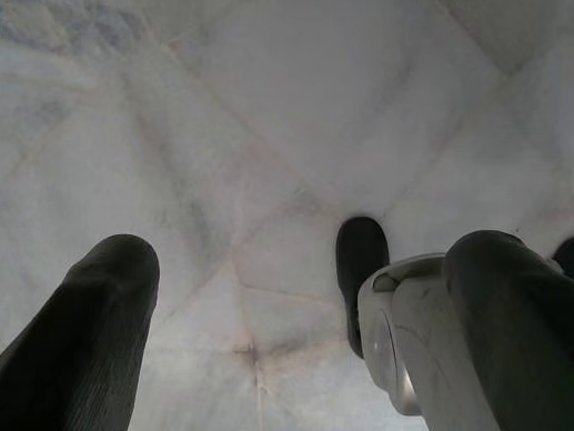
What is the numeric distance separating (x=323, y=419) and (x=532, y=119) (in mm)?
477

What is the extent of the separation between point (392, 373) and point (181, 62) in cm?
46.8

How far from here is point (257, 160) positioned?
0.595 meters

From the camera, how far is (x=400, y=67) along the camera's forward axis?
1.915ft

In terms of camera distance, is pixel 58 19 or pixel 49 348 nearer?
pixel 49 348

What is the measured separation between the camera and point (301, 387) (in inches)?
23.97

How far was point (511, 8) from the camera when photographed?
1.898 ft

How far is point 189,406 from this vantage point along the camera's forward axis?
61.7 centimetres

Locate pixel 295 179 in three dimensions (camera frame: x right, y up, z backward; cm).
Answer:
(1.1, 4.7, -59.4)

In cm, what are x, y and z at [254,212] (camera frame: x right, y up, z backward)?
(-4.3, 0.3, -59.8)

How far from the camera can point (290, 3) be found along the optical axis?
0.583m

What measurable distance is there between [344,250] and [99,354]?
0.533 meters

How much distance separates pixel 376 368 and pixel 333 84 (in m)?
0.372

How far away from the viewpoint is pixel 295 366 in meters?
0.607

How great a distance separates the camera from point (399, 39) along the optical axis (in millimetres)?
582

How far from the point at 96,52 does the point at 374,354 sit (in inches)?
20.26

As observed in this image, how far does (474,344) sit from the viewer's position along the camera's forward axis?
90mm

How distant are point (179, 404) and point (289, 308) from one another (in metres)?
0.209

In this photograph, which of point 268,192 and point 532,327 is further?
point 268,192

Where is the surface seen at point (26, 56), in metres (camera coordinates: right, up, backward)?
(-0.348, 0.212, -0.596)

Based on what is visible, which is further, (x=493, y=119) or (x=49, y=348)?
(x=493, y=119)
